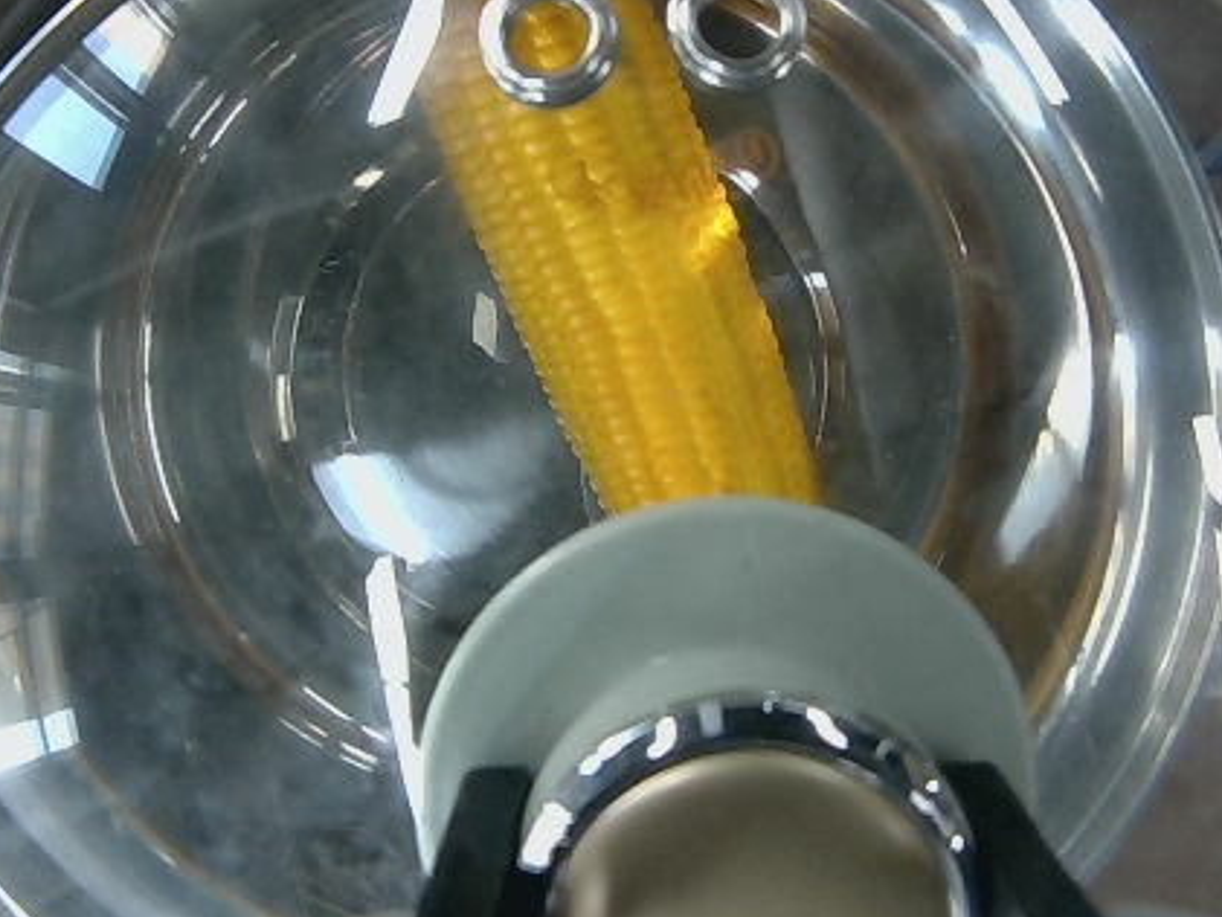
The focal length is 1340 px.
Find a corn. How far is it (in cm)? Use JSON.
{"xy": [599, 213], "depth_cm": 25.5}
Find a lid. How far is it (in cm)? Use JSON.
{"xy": [573, 152], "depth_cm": 25.3}
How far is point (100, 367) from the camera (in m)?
0.264
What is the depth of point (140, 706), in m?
0.265
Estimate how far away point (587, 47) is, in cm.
25.3
